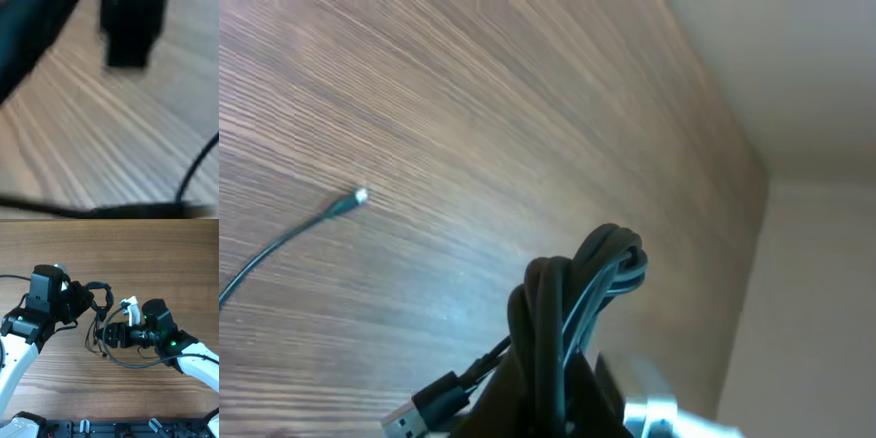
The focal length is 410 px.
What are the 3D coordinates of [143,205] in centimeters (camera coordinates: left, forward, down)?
(-2.1, 27.0, 6.1)

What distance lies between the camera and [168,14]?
27.0cm

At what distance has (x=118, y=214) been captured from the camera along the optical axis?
28.7cm

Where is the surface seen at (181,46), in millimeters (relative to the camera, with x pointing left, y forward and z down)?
(-45, 257, -40)

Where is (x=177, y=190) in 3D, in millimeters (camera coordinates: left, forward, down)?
(-40, 249, 47)

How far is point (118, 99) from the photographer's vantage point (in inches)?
11.83

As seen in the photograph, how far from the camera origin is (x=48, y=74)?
0.384m

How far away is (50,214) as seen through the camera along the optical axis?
0.353 meters

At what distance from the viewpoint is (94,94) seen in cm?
32.5

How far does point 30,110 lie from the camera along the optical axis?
405mm

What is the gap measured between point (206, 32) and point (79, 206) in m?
0.166

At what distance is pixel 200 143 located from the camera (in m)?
0.239

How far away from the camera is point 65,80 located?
1.181 ft
